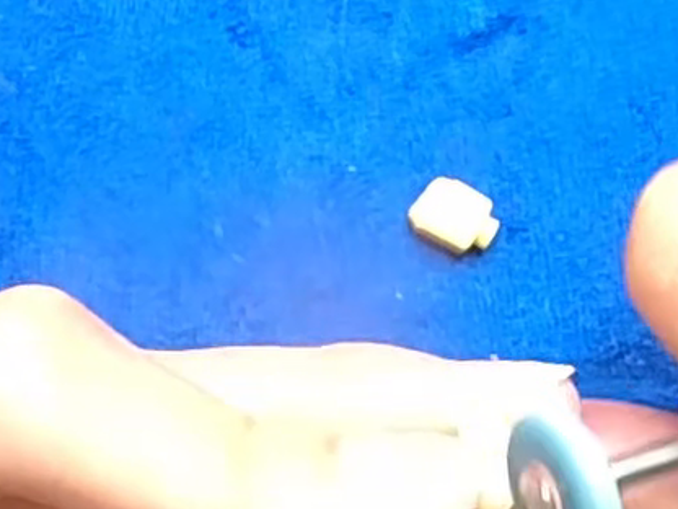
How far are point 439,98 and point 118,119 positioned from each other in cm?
5.7

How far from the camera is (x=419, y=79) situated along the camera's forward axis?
0.625ft

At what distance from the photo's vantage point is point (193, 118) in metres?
0.19

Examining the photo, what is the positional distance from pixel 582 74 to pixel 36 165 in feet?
0.32

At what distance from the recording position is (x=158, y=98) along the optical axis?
0.19m

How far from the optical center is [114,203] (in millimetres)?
184

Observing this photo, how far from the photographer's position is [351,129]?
0.619ft

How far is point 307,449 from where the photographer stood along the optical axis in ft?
0.34

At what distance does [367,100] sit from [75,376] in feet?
0.34

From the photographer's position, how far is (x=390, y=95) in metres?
0.19

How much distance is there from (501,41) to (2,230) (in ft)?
0.31

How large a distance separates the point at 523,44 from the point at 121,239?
3.11 inches

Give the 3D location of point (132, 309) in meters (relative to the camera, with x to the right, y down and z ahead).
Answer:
(-0.035, 0.009, 0.182)

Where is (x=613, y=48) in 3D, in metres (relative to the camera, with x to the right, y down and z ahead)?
(0.049, -0.037, 0.193)

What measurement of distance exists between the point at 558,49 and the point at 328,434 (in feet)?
0.36

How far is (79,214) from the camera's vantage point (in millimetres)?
183

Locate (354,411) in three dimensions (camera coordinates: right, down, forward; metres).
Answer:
(0.001, 0.015, 0.107)

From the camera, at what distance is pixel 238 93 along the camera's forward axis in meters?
0.19
